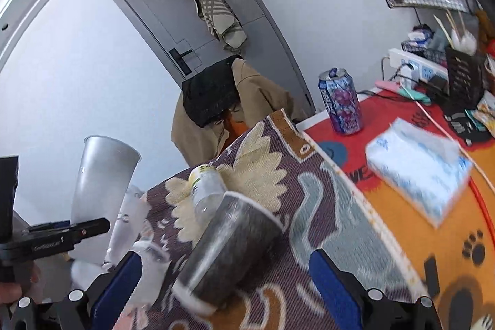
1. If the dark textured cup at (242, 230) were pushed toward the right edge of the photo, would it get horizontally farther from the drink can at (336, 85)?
No.
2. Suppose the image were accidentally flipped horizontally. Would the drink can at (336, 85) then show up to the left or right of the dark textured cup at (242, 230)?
Left.
